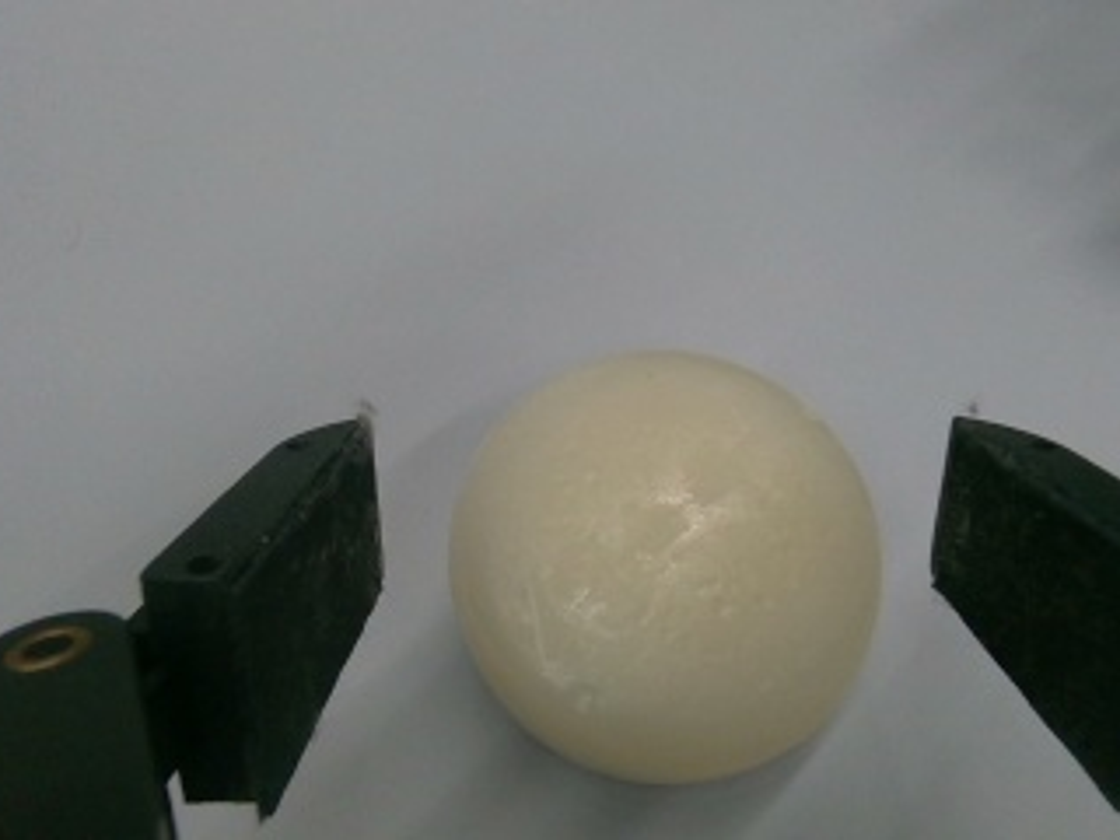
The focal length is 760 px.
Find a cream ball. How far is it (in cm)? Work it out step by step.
Pixel: (666, 558)
Edges: (666, 355), (666, 782)
Size in the image = 782 - 355 = 427 px
Physical size ~ 6.4 cm
Distance = focal length * physical size / size in the image = 760 * 6.4 / 427 = 11.4 cm
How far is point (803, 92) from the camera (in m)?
0.214
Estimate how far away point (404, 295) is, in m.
0.174
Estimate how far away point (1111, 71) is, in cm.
22.4
